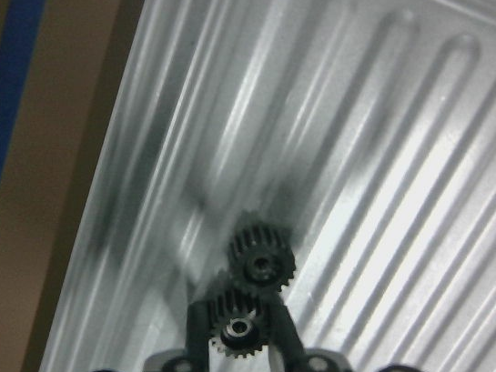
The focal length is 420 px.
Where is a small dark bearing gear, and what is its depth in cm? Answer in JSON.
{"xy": [262, 265], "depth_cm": 13.8}
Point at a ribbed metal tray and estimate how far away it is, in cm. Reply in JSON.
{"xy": [317, 96], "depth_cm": 12.8}
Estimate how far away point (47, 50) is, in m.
0.125
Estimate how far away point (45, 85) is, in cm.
12.8
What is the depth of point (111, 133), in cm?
13.2
